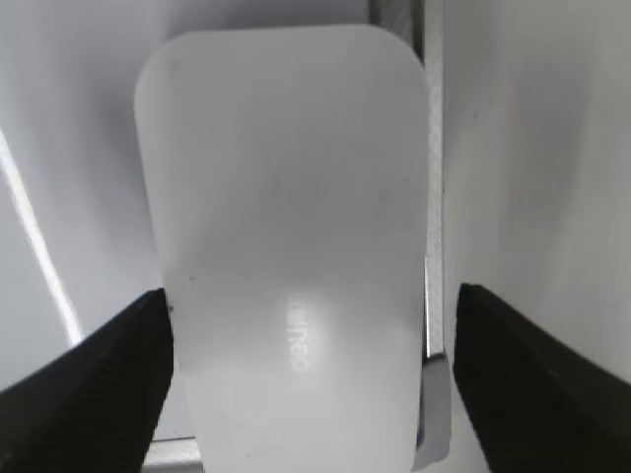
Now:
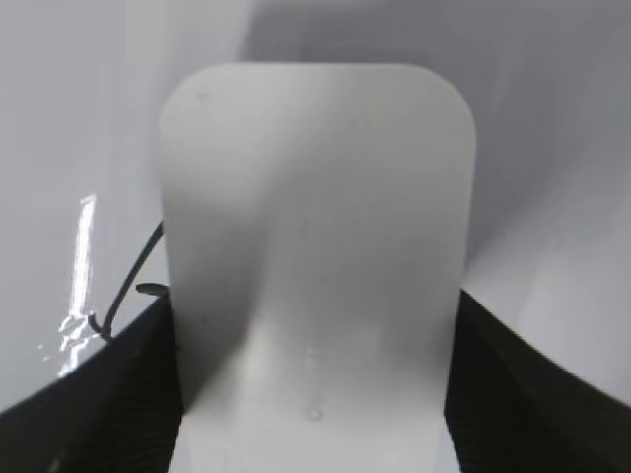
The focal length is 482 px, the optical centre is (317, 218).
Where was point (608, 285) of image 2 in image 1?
out of view
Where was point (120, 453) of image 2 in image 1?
on the gripper
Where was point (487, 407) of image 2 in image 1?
on the gripper
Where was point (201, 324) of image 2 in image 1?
moved
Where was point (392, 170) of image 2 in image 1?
out of view
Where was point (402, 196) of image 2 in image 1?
out of view
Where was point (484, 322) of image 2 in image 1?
on the gripper
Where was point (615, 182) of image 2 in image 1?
out of view
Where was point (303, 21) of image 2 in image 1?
out of view
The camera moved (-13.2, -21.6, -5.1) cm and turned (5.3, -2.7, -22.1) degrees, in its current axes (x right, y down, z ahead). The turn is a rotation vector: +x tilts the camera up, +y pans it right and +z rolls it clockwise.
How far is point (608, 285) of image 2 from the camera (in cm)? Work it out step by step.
Match in image 1: out of view, so can't triangulate
Estimated depth ≈ 14.2 cm
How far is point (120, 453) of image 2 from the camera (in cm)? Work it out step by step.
Match in image 1: it moves with the camera, so can't triangulate
Estimated depth ≈ 7.6 cm
